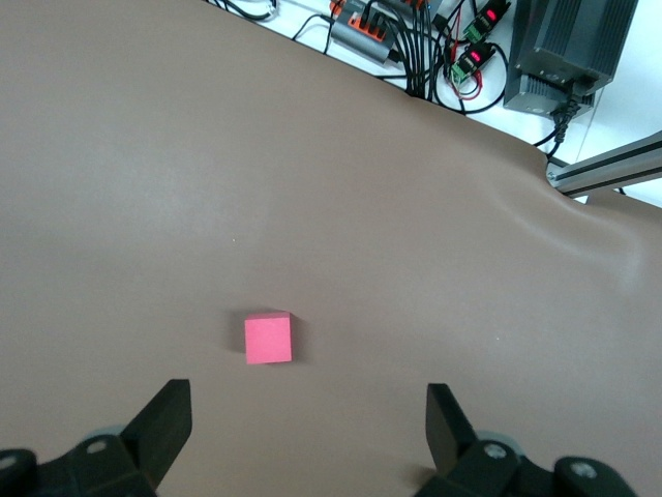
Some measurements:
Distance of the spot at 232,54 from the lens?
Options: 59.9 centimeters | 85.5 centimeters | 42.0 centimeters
59.9 centimeters
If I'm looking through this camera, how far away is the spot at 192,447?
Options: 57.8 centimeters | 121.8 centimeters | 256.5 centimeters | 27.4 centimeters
57.8 centimeters
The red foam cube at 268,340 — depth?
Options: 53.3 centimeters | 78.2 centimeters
53.3 centimeters
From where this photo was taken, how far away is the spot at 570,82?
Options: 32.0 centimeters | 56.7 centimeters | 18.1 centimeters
56.7 centimeters
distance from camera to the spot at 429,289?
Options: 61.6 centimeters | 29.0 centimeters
61.6 centimeters
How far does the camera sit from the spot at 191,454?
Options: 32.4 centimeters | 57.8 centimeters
57.8 centimeters
